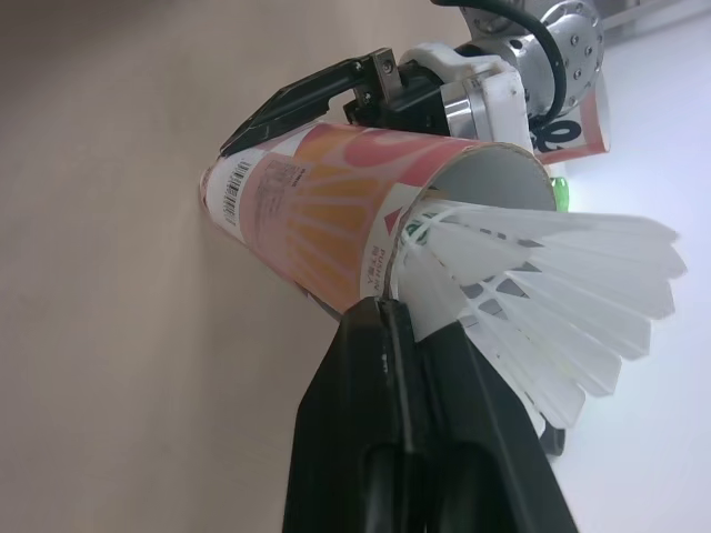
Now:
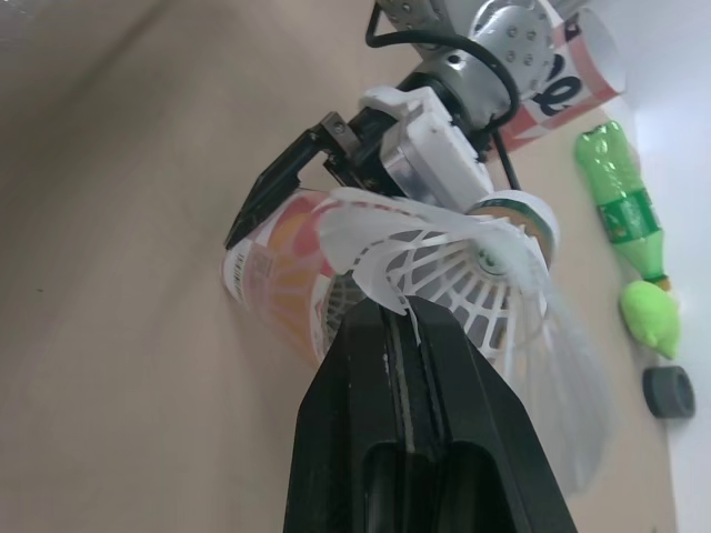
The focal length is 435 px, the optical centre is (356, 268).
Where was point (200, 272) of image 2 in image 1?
[164, 185]
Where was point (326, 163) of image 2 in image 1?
[348, 105]
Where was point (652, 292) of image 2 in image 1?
hidden
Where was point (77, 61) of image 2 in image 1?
out of view
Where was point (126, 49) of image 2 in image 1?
out of view
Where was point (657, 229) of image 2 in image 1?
hidden
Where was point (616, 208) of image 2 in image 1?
hidden
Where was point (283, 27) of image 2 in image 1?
out of view
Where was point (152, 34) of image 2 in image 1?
out of view
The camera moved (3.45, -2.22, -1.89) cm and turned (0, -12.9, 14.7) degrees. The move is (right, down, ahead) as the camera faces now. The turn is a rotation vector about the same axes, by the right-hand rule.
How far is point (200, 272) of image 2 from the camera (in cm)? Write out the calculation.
Match in image 1: (164, 185)
Lens distortion: small
Without the rotation = (164, 185) rotated by (0, 12.9, -14.7) degrees = (258, 227)
Parallax in x = 258 - 200 = 58 px
Pixels from centre = 258 - 356 = -98 px
Depth = (focal length × move right - pixels from centre × move ahead) / parallax = (435 × 3.45 - (-98) × (-1.89)) / 58 = (1500.75 - 185.22) / 58 = 1315.53 / 58 = 22.7 cm
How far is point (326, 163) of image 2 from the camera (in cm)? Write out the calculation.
Match in image 1: (348, 105)
Lens distortion: small
Without the rotation = (348, 105) rotated by (0, 12.9, -14.7) degrees = (404, 98)
Parallax in x = 404 - 326 = 78 px
Pixels from centre = 404 - 356 = 48 px
Depth = (focal length × move right - pixels from centre × move ahead) / parallax = (435 × 3.45 - 48 × (-1.89)) / 78 = (1500.75 - (-90.72)) / 78 = 1591.47 / 78 = 20.4 cm
